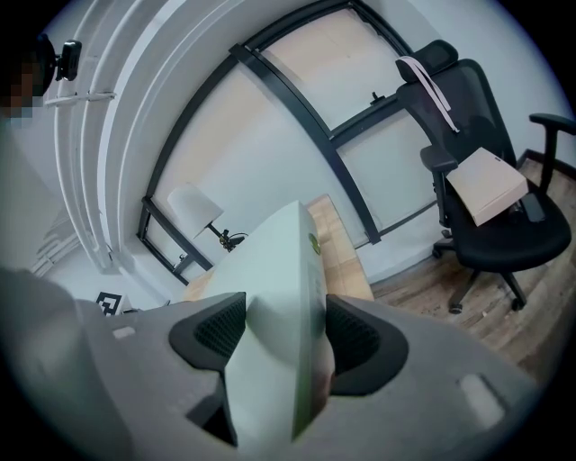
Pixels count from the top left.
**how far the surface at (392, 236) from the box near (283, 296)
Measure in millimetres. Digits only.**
1093

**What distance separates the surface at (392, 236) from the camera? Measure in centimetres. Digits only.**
85.8

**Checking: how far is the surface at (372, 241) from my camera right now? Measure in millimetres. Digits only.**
932

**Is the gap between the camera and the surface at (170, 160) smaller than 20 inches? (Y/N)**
N

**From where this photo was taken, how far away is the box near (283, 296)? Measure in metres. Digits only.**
0.091

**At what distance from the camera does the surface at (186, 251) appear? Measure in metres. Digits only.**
1.322

